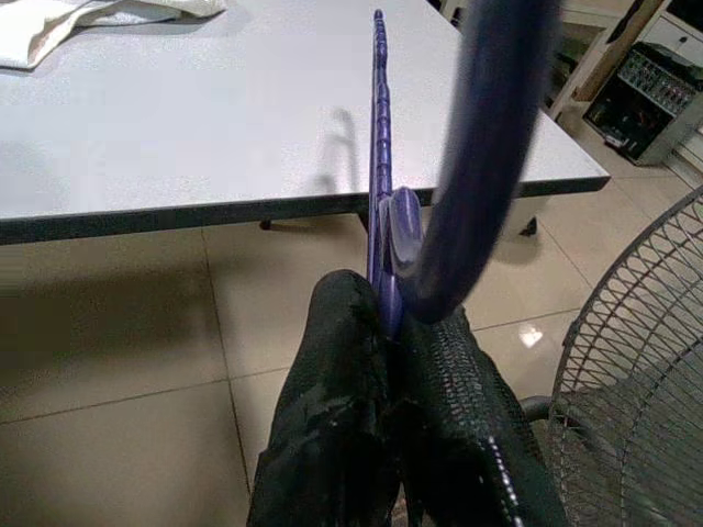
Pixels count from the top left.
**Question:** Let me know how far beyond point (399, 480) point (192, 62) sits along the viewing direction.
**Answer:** 25.4 centimetres.

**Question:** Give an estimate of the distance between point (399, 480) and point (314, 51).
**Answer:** 37.7 centimetres.

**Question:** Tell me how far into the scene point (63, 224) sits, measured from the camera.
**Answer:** 21.1 centimetres.

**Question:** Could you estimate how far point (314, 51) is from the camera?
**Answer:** 37.7 centimetres.

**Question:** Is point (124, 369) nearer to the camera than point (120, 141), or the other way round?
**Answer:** Point (120, 141).

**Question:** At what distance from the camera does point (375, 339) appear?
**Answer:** 7.0 centimetres.

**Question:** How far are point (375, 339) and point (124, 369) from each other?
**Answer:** 94.8 centimetres.

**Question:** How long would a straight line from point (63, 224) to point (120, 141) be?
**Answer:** 6.2 centimetres.

